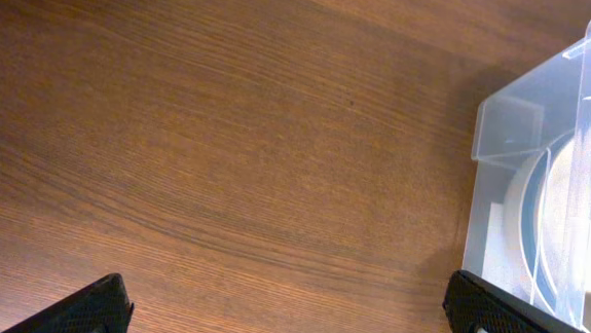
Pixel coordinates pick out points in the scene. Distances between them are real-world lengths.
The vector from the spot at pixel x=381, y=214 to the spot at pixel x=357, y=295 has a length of 8.1 cm.
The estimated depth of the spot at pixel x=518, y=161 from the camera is 27.9 cm.
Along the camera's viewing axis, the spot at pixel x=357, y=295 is 31.5 cm out.
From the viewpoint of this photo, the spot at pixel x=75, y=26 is 31.2 cm away.
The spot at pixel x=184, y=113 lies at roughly 31.5 cm from the camera.
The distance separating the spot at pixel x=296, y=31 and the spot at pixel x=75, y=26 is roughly 21.2 cm.
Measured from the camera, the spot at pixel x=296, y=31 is 34.3 cm away.
